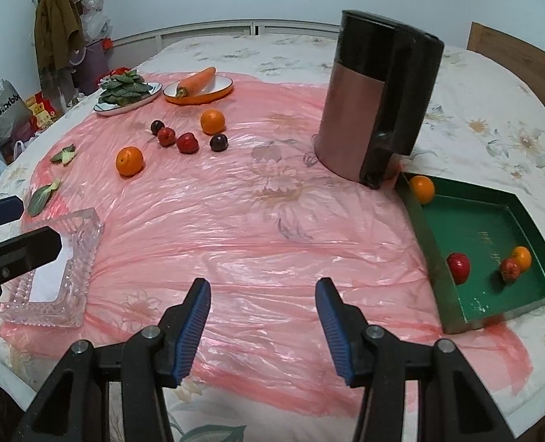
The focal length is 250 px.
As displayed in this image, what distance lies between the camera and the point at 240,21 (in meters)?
1.489

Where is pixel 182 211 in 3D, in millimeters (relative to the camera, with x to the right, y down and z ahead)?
(-101, -10, 271)

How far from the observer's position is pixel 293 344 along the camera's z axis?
0.579 feet

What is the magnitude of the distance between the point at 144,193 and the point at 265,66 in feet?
2.071

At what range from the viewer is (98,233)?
251 millimetres

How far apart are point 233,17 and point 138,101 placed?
162.7 centimetres

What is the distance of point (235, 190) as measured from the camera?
11.78 inches

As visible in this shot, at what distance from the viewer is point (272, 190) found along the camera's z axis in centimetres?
30.4

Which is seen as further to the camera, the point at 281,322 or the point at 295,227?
the point at 295,227

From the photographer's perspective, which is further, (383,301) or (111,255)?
(111,255)

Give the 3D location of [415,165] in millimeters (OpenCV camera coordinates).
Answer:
(247, -94, 377)

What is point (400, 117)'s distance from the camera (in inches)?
8.89

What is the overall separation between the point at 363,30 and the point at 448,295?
294mm

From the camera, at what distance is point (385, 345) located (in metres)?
0.067

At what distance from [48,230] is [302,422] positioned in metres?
0.201

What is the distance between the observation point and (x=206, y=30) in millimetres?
1540

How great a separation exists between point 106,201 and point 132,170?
0.207 ft

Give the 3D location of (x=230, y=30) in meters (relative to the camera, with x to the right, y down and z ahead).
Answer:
(-0.316, -1.500, 1.553)

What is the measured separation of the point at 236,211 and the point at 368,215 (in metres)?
0.154

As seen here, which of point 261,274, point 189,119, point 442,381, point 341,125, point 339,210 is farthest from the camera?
point 189,119

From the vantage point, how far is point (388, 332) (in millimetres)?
73

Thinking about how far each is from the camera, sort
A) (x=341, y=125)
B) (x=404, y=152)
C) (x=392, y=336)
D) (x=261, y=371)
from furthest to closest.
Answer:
(x=341, y=125)
(x=404, y=152)
(x=261, y=371)
(x=392, y=336)

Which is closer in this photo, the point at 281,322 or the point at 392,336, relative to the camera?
the point at 392,336
